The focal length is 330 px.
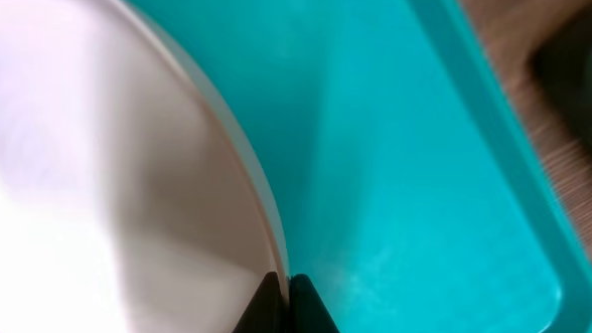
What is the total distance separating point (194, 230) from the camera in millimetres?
125

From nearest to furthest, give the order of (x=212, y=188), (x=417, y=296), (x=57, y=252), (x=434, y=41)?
(x=212, y=188) → (x=57, y=252) → (x=434, y=41) → (x=417, y=296)

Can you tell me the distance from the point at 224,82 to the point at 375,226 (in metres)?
0.132

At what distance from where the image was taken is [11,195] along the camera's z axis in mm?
141

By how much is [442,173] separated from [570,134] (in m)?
0.085

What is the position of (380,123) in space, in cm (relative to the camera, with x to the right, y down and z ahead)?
(5.2, -2.7, 20.4)

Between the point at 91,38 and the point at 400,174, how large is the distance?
0.580ft

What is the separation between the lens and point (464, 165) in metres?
0.212

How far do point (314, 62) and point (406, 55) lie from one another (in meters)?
0.055

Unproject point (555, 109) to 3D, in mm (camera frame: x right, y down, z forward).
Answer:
(163, -36, 209)

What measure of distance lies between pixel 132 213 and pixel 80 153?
0.105 feet

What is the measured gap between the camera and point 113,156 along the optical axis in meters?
0.125

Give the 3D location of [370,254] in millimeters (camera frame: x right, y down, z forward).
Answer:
(50, 59, 221)

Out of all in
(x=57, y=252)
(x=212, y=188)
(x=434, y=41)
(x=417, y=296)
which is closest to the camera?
(x=212, y=188)

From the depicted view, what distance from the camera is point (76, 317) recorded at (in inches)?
5.81

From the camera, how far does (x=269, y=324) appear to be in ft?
0.210

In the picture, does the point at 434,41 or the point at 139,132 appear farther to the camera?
the point at 434,41

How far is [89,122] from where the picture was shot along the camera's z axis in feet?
0.405

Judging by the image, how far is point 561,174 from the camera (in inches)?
8.56

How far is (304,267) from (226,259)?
0.108m

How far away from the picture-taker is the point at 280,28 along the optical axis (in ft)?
0.620

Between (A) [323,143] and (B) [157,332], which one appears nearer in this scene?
(B) [157,332]

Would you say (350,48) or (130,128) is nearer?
(130,128)
